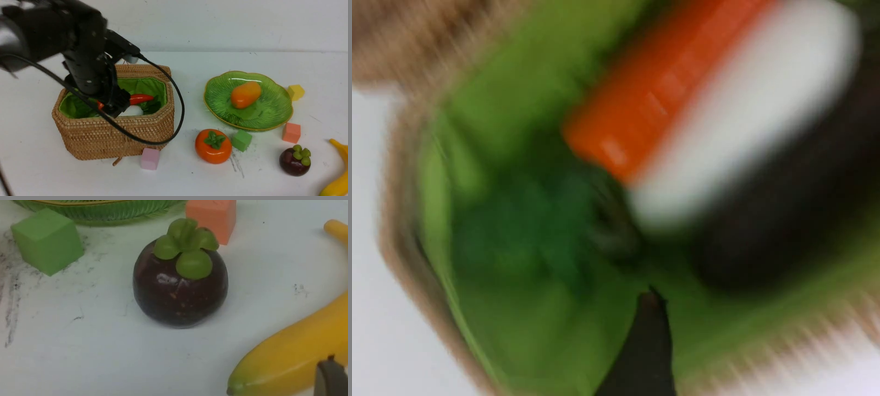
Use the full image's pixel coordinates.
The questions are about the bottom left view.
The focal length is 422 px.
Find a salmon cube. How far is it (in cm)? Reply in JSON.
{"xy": [212, 213], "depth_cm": 34.0}
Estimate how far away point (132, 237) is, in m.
0.37
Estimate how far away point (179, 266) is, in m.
0.26
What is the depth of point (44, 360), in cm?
27.5
